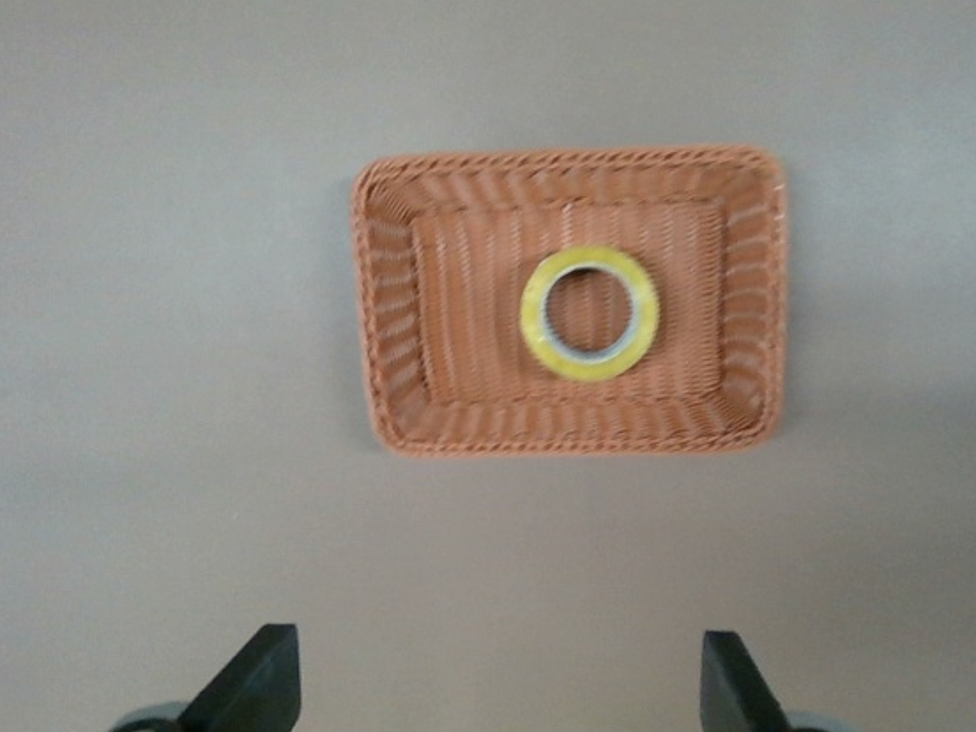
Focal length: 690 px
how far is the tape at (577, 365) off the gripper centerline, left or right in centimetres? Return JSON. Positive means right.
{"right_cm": 3.7}
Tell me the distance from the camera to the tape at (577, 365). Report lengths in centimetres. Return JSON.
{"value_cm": 58.4}
